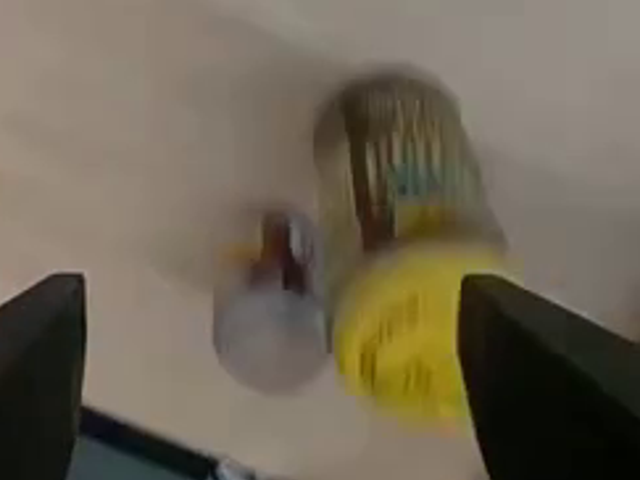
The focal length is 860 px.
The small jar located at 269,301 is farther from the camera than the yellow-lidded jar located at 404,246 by 7.3 centimetres.
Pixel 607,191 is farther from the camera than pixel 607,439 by 23.2 centimetres.
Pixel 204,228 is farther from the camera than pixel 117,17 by 4.9 centimetres.
